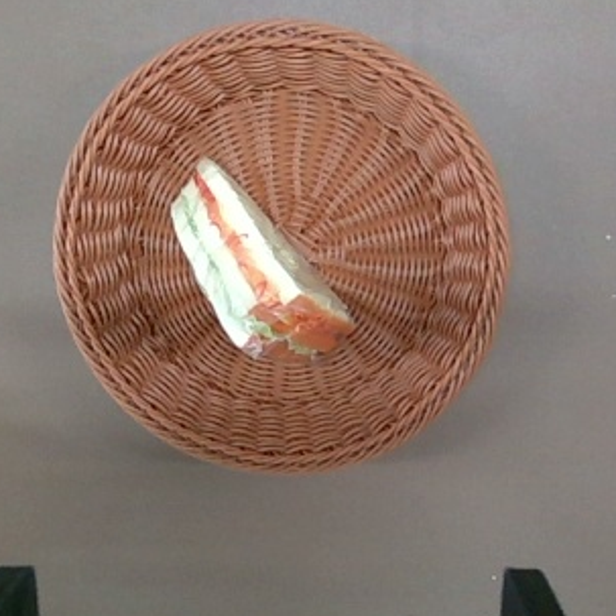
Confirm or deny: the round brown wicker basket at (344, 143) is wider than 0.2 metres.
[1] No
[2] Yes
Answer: 2
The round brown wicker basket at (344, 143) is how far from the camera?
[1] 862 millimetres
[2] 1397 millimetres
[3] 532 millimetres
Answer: 3
